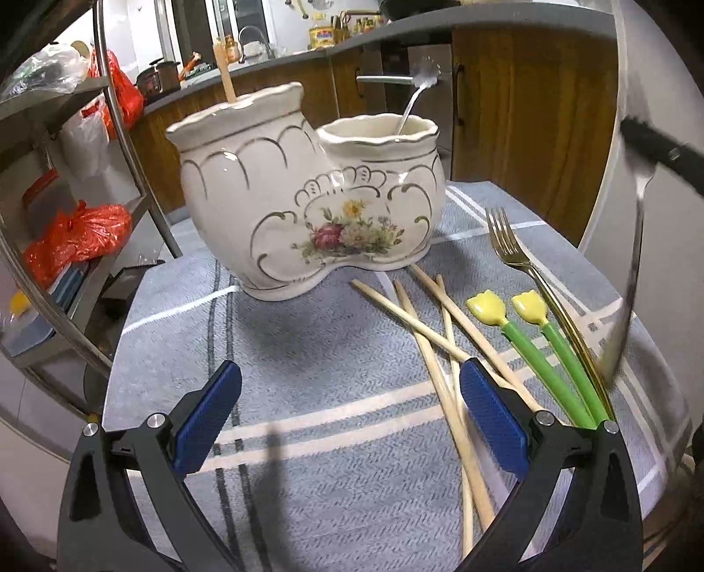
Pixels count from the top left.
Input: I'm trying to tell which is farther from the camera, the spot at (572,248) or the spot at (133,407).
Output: the spot at (572,248)
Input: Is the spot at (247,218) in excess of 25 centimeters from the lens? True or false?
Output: false
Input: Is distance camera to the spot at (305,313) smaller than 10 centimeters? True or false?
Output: false
